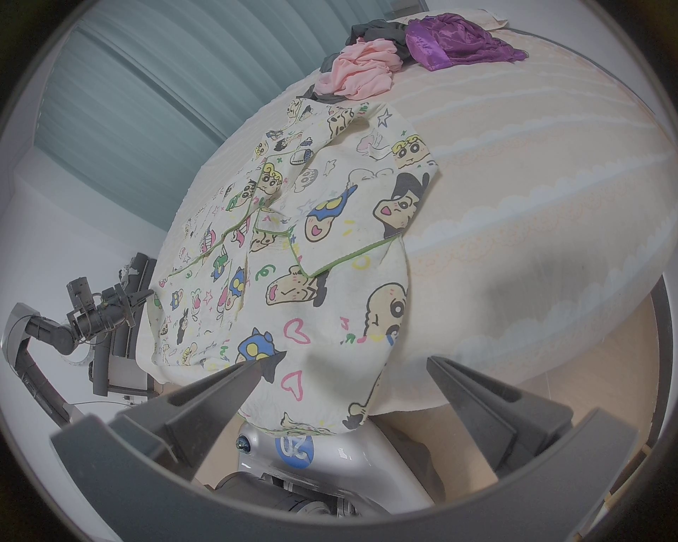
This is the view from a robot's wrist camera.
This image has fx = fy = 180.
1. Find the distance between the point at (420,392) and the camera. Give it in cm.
Estimated at 9.2 cm.
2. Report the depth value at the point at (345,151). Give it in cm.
Roughly 19.2 cm from the viewpoint.
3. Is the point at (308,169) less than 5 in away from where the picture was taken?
no
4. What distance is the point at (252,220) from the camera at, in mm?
About 225 mm from the camera.
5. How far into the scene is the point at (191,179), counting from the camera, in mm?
It's about 1363 mm away.
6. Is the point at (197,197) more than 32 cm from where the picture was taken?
yes
